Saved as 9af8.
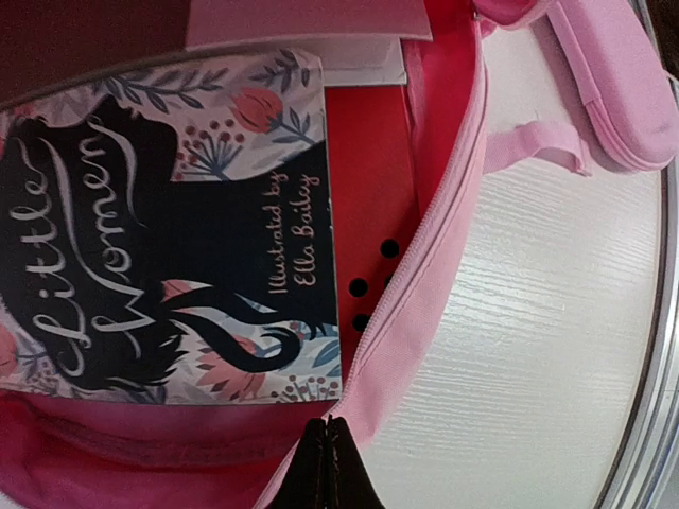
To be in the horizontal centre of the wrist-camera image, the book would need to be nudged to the right.
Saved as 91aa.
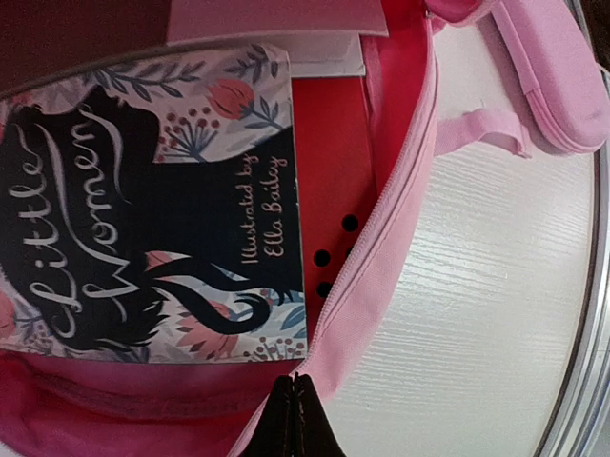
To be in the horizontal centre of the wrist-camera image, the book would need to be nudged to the right.
